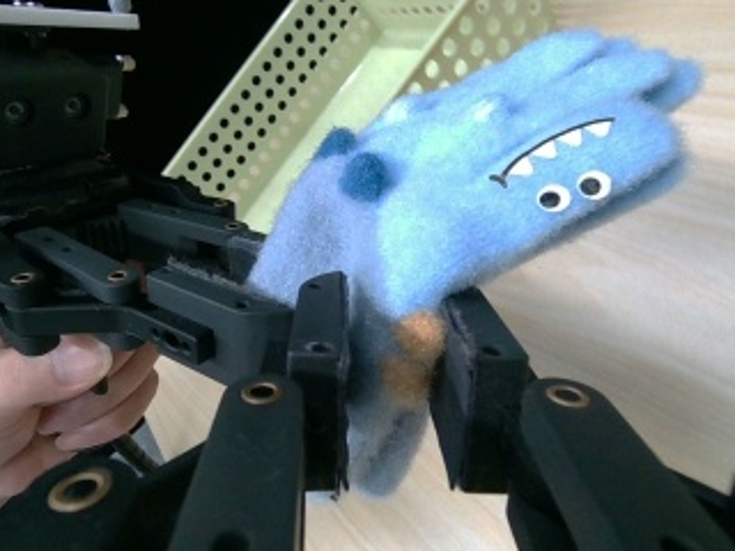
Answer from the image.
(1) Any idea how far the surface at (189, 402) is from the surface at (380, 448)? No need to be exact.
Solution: 33 cm
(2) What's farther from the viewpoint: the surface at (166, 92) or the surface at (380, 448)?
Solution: the surface at (166, 92)
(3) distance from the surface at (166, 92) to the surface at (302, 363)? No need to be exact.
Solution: 93 cm
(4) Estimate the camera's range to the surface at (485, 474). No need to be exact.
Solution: 8 cm
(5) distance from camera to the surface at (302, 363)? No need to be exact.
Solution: 7 cm
